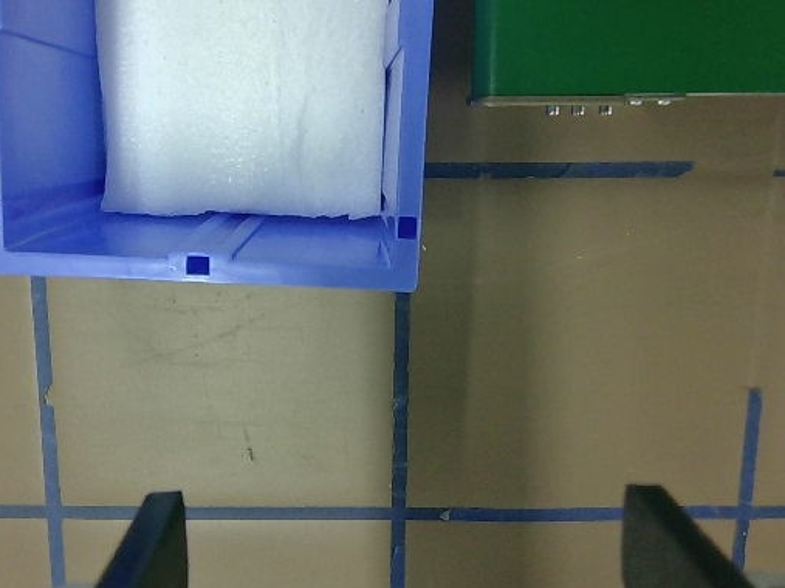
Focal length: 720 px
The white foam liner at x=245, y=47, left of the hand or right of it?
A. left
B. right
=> A.
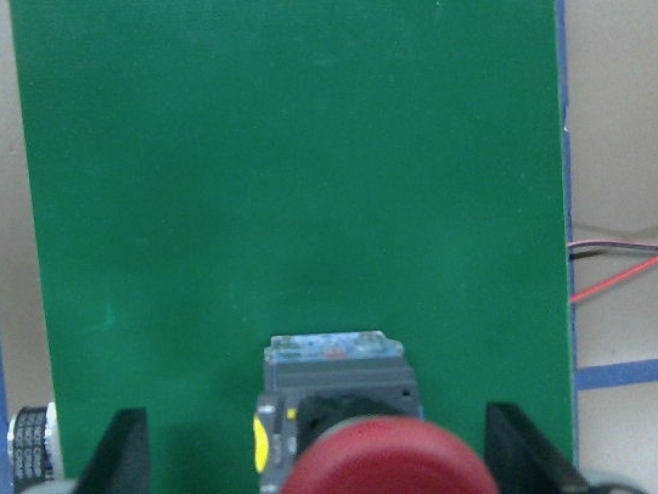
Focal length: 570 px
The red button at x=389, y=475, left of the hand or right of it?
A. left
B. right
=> B.
